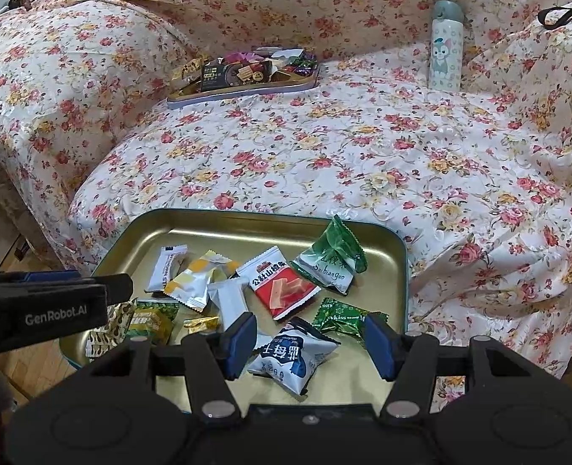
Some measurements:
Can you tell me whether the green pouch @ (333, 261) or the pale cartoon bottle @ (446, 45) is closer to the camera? the green pouch
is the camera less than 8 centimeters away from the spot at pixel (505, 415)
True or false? true
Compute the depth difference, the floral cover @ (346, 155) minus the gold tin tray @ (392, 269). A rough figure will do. 10 centimeters
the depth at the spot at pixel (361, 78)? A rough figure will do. 58 centimeters
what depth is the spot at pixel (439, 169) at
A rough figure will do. 35 centimeters
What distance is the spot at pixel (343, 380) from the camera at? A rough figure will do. 22 centimeters
